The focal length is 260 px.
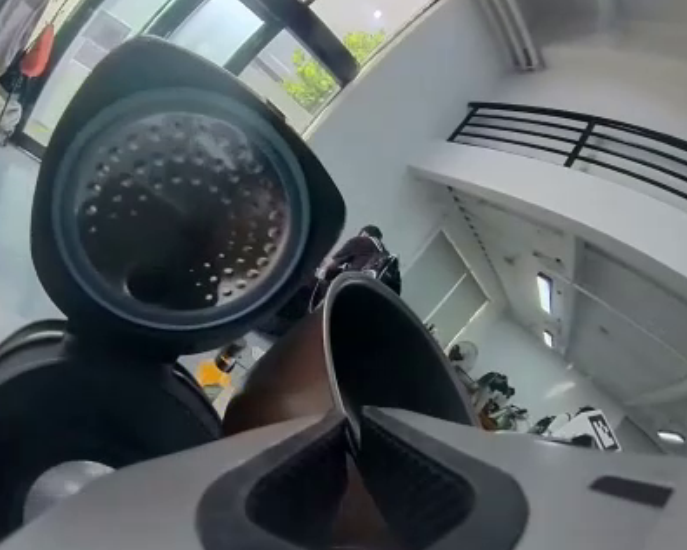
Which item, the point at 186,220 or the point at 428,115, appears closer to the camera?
the point at 186,220

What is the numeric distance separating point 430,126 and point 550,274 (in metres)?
2.460

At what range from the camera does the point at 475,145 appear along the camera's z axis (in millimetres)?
2743

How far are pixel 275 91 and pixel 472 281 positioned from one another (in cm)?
478.0

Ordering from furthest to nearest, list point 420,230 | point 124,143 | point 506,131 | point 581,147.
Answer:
point 420,230 > point 506,131 > point 581,147 > point 124,143

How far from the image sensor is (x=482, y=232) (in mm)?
3864

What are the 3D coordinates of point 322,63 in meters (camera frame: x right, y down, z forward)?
(-0.231, -2.257, 2.368)

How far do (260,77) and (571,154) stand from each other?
3.072 m

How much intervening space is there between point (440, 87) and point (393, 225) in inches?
73.43

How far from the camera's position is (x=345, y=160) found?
2.759 metres

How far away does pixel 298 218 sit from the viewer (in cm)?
25.5

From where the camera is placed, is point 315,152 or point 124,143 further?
point 315,152

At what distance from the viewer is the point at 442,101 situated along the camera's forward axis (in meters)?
2.826

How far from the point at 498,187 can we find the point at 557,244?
3.298 ft

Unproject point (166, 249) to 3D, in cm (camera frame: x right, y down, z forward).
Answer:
(-16.6, -2.4, 22.1)

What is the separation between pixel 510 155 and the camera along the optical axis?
2121 millimetres

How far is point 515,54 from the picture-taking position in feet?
8.684

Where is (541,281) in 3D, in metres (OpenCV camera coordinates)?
(2.343, 0.069, 2.675)

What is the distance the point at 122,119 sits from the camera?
0.479 feet

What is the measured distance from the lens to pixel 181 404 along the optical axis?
0.778 ft

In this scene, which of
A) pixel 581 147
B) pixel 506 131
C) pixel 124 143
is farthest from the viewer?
pixel 506 131

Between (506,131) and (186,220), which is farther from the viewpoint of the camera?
(506,131)

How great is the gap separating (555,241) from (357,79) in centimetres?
270.3
